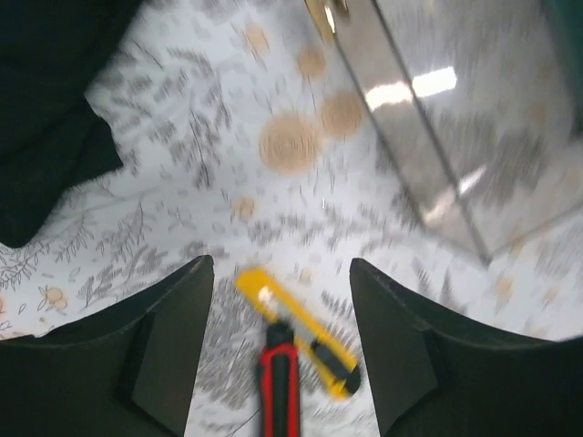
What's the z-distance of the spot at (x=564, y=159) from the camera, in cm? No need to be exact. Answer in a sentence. The camera is 26 cm from the spot at (x=564, y=159).
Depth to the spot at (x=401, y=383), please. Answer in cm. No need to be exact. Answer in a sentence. That's 9 cm.
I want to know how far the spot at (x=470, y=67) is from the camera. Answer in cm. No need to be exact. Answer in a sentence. That's 24 cm.
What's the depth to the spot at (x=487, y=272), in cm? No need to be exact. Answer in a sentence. I'd estimate 27 cm.
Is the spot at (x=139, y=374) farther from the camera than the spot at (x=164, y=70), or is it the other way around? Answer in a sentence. The spot at (x=164, y=70) is further away.
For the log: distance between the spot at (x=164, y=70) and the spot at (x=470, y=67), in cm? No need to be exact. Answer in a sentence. My estimate is 20 cm.
